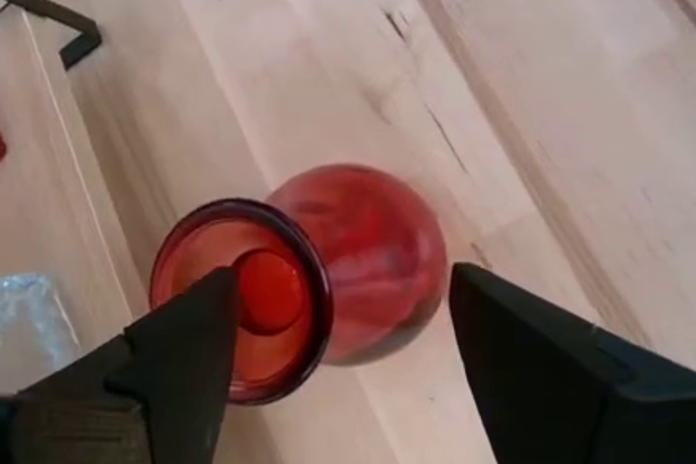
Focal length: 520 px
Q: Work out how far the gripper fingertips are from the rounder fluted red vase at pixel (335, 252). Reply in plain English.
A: I'd put it at 2.4 cm.
